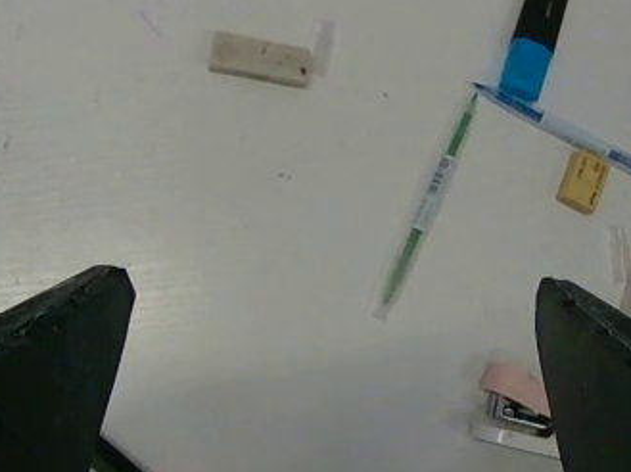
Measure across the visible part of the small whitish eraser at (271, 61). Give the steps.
Physical size: about 5.9 cm
Edge pixels: (212, 51), (315, 70)
Apparent size = sqrt((315 - 212)^2 + (70 - 51)^2) = 105 px
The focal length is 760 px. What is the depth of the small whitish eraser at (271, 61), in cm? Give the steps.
Depth = focal length * physical size / apparent size = 760 * 5.9 / 105 = 42.7 cm
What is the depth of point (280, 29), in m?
0.43
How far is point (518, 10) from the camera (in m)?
0.47
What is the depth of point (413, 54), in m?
0.45
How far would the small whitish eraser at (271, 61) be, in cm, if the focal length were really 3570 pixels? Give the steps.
Depth = focal length * physical size / apparent size = 3570 * 5.9 / 105 = 200.6 cm
